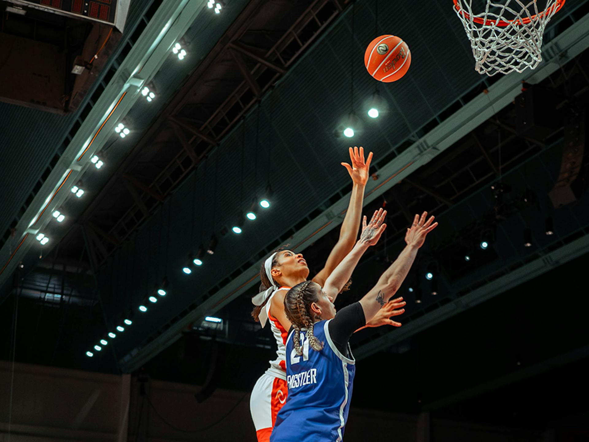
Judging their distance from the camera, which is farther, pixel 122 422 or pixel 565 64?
pixel 122 422

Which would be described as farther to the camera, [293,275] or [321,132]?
[321,132]

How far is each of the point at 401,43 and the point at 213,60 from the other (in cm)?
703

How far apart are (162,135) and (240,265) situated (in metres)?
3.46

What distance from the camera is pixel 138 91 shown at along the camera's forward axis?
11.5 meters

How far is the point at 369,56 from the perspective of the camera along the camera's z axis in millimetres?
8477

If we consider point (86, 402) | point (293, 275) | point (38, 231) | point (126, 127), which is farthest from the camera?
point (86, 402)

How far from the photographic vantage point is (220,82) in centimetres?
1591

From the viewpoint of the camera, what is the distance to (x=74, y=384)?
65.2 ft

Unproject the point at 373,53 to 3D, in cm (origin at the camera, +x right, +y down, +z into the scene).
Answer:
(89, -189, 846)

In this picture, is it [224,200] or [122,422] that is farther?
[122,422]

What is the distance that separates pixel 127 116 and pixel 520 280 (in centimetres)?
920

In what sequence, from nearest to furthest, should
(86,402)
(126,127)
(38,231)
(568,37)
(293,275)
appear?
(293,275), (568,37), (126,127), (38,231), (86,402)

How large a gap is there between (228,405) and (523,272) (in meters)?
9.17

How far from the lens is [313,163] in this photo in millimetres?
14062

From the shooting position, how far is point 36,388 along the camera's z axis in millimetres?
19344

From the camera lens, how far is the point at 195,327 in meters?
19.2

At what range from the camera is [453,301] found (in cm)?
1791

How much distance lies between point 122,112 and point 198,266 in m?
5.73

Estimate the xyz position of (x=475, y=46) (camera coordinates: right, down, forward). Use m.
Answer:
(1.87, -1.80, 7.74)

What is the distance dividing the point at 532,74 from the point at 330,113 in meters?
3.52

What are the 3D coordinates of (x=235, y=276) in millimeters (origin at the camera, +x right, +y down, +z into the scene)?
(-1343, 1277, 17156)

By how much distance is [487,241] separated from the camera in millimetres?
15250
